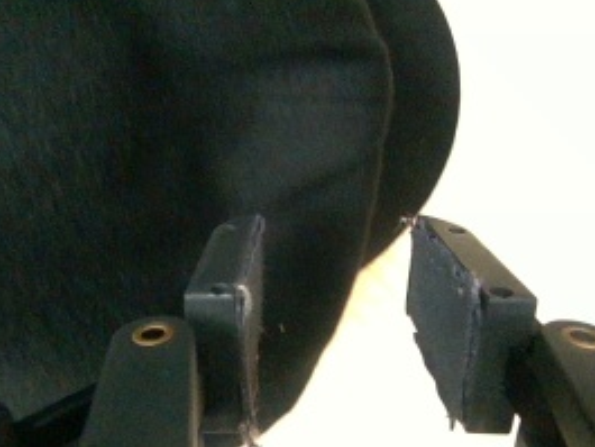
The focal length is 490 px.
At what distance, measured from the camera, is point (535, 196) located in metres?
0.311

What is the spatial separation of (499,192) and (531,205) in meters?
0.021

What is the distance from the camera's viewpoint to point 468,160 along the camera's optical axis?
0.313 m

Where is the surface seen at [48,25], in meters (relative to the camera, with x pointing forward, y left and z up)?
(0.167, 0.086, 0.068)

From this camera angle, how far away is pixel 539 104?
31.5 cm

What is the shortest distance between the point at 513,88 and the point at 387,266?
140 millimetres

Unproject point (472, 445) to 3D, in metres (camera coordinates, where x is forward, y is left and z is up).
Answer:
(0.306, -0.111, -0.141)

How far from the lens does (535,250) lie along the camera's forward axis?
308 millimetres

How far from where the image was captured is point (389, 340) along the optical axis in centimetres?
30.9

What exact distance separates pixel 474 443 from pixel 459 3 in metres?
0.283

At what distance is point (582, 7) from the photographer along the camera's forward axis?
31.8 cm

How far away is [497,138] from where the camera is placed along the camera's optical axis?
314 mm

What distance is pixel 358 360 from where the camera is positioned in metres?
0.309
